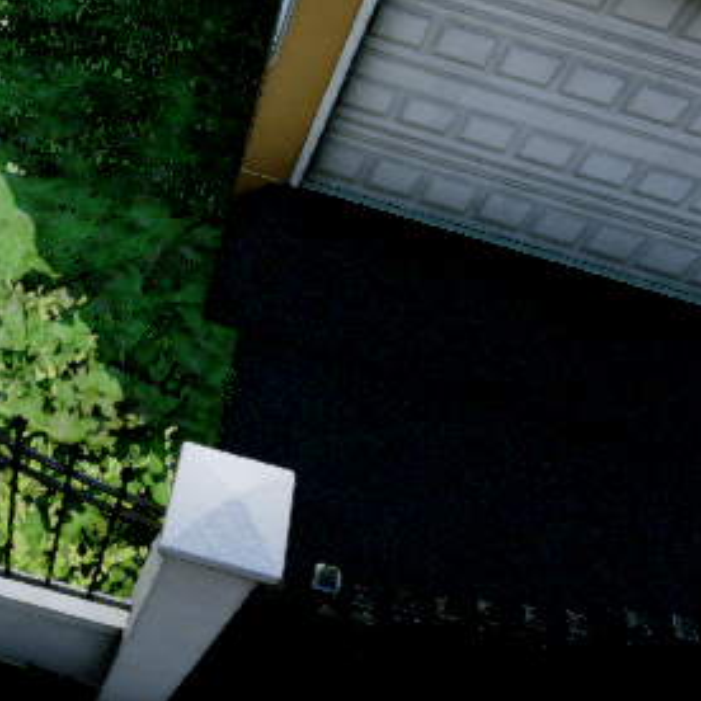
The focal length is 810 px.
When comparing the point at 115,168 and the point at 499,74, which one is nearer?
the point at 499,74

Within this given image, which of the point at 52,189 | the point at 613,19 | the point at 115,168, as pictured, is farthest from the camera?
the point at 115,168

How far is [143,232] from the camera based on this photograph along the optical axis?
21.9 feet

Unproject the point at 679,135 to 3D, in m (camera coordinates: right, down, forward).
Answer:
(2.35, -1.61, 6.81)

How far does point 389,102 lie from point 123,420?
324 centimetres

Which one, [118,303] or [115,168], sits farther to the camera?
[115,168]

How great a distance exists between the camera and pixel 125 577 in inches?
196

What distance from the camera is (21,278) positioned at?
234 inches

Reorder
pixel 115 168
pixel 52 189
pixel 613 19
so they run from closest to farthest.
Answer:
pixel 613 19
pixel 52 189
pixel 115 168

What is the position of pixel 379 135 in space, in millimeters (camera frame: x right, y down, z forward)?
(153, -1748, 6837)

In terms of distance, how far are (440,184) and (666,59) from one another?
5.88ft

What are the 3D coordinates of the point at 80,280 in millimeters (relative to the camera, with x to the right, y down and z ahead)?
(-2176, -559, 6147)

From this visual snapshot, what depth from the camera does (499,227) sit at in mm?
7545

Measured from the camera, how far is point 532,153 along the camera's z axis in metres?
6.95

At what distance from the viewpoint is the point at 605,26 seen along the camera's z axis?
6143mm

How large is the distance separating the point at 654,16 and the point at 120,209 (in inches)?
163

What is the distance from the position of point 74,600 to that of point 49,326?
106 inches

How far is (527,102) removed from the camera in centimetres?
660

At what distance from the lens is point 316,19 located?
5958 mm

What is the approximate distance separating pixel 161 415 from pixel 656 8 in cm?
435

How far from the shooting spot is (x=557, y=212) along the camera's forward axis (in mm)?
7400

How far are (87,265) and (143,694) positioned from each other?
3424mm

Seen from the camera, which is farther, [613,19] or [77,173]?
[77,173]
